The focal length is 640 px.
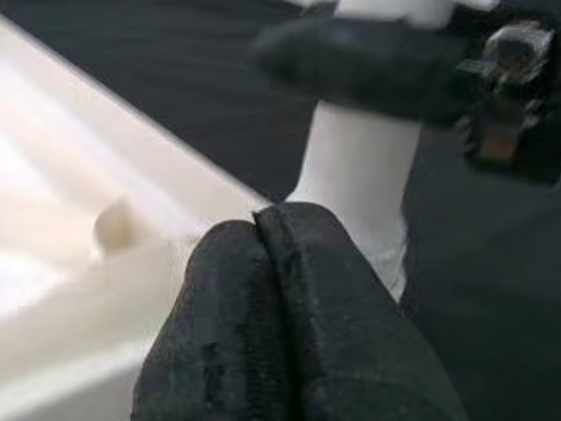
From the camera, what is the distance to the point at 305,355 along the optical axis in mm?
66

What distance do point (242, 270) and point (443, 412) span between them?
0.027 m

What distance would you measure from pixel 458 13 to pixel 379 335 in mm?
152

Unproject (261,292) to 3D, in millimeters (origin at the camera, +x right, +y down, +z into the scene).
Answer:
(-2, 9, 74)

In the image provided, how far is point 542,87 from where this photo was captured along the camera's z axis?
17.0 cm

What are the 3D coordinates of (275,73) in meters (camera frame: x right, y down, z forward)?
(-0.002, -0.041, 0.193)

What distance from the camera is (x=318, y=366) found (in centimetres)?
6.4

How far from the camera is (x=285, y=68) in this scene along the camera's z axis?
189mm

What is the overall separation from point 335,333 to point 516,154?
13.0 cm

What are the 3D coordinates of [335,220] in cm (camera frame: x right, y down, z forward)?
(0.8, 0.1, 9.3)

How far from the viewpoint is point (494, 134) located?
0.176 metres

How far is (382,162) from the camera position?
20.3cm

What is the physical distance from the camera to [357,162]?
0.203 metres

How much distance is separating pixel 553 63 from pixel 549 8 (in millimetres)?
17

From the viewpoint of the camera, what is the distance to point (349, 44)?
0.176 meters

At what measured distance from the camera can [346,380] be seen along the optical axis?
0.062 metres
